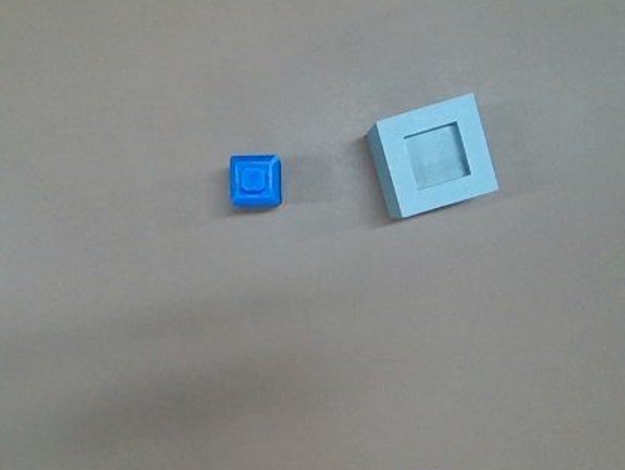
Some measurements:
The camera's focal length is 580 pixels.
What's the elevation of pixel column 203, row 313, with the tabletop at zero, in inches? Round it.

0 in

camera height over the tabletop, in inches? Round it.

24 in

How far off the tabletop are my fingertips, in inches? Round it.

18 in

